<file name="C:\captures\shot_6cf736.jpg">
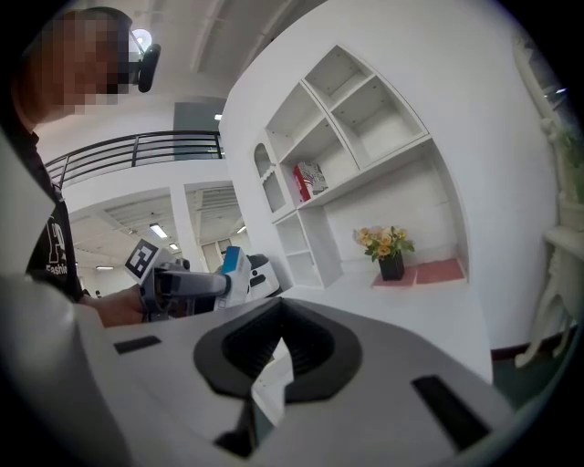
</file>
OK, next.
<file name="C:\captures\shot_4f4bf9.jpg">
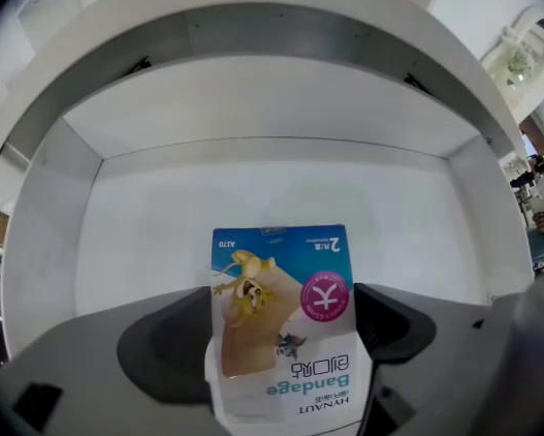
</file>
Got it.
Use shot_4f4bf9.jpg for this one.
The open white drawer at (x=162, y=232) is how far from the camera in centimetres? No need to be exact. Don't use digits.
eleven centimetres
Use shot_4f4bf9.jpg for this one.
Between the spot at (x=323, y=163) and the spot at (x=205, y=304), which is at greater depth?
the spot at (x=323, y=163)
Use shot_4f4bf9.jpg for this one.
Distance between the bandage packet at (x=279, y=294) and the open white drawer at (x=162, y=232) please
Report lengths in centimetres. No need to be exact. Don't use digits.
eleven centimetres
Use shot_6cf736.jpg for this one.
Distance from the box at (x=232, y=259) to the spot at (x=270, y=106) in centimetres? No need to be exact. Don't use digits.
one hundred fifty centimetres
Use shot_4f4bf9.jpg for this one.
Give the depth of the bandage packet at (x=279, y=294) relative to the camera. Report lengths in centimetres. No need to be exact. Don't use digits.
seven centimetres
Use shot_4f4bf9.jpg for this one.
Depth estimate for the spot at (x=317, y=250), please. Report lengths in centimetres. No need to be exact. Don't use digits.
eight centimetres
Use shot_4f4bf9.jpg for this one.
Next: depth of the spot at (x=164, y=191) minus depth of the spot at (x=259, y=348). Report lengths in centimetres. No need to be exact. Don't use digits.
six centimetres
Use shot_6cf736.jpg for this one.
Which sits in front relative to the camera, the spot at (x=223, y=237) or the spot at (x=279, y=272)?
the spot at (x=279, y=272)
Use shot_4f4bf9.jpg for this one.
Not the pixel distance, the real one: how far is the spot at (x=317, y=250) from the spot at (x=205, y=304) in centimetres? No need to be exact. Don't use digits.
six centimetres
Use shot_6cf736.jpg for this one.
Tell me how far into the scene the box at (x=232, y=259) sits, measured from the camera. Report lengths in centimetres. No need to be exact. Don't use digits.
nineteen centimetres
